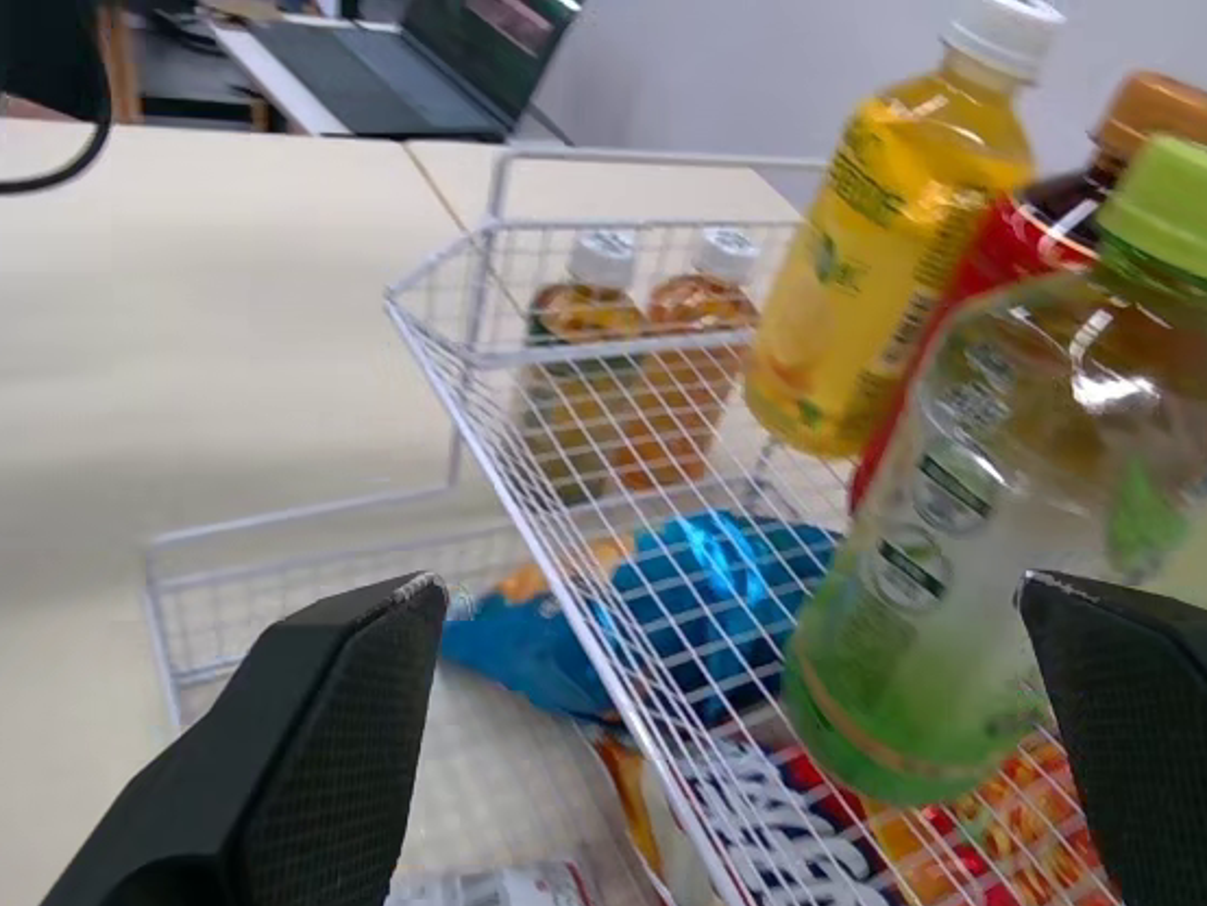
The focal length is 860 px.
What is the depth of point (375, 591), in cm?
8.8
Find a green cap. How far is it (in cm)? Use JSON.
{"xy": [1199, 210], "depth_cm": 13.5}
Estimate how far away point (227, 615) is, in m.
0.357
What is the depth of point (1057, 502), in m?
0.153
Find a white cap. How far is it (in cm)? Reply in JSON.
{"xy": [604, 253], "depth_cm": 37.2}
